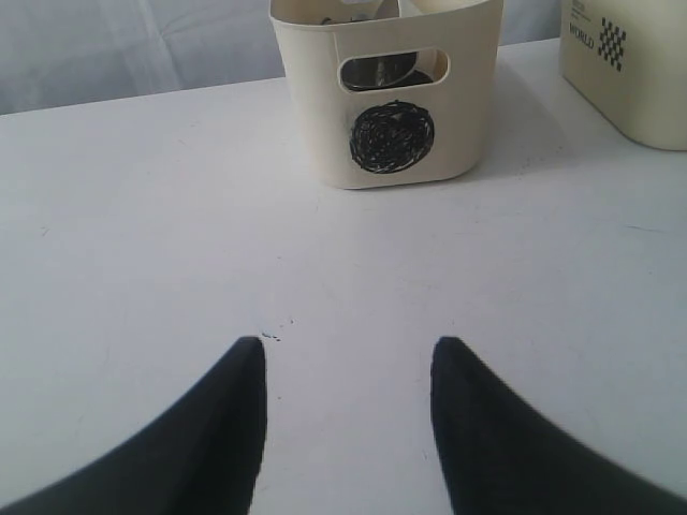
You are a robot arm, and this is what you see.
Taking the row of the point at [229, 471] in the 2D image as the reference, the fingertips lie above it.
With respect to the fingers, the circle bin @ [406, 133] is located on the right.
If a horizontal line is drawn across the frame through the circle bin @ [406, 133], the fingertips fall below it.
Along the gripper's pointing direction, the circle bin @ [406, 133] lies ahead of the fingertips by 308 mm.
